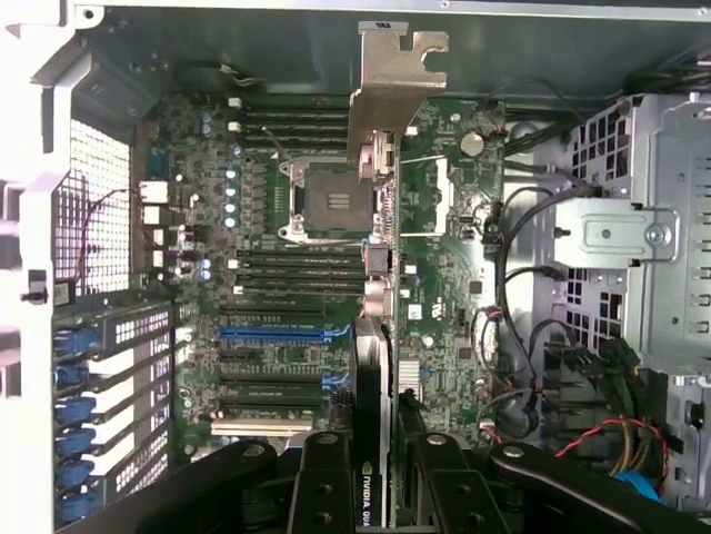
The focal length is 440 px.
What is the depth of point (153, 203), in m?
0.352
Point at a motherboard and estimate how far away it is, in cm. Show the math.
Location: (282, 247)
Opposite edges: (166, 277), (493, 272)
Apparent size = √((493 − 166)² + (277 − 272)²) = 327 px
Actual size ≈ 28.5 cm
Depth = focal length × actual size / apparent size = 440 × 28.5 / 327 = 38.3 cm
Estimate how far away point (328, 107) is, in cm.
37.4
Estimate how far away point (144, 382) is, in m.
0.332
